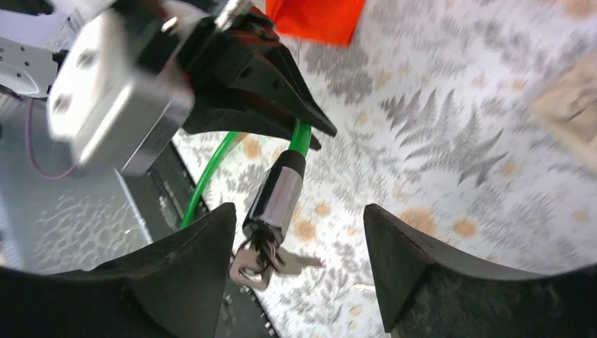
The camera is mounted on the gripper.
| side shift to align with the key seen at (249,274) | left 0.8 in |
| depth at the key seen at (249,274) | 5.1 in |
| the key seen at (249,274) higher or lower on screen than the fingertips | lower |
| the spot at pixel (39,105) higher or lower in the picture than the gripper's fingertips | higher |
